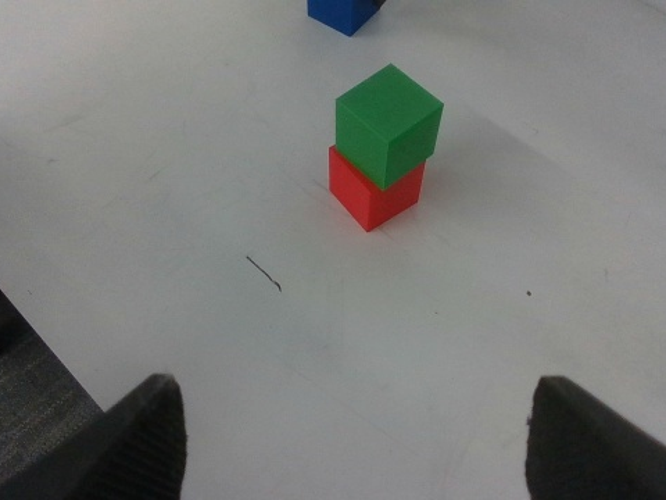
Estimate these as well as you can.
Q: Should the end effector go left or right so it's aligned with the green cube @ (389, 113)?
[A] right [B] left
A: A
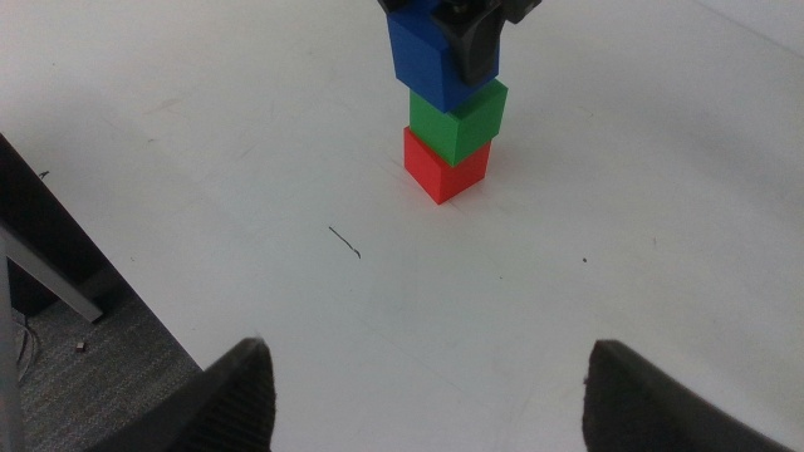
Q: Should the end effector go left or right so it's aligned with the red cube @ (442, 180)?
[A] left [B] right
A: B
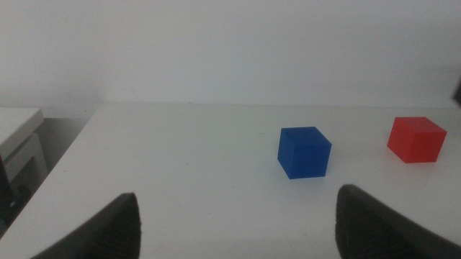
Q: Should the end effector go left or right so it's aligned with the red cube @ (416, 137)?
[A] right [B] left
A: A
